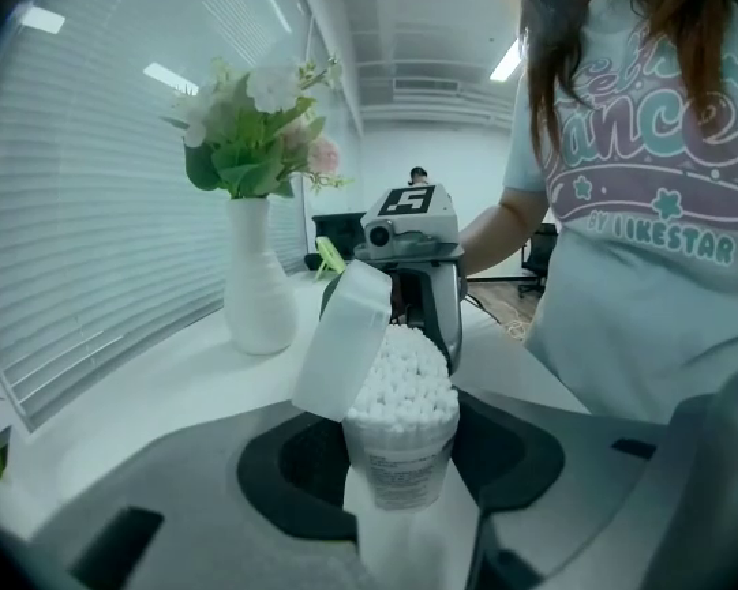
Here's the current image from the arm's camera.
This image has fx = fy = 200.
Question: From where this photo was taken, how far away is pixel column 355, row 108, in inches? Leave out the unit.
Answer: 82

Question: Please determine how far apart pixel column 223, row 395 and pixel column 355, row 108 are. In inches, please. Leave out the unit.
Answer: 123

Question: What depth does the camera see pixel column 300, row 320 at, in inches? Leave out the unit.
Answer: 15

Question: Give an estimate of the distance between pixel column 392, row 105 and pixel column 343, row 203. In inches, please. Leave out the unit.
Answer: 78

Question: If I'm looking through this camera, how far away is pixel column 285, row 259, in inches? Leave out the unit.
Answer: 33

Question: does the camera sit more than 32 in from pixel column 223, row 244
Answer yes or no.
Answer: no

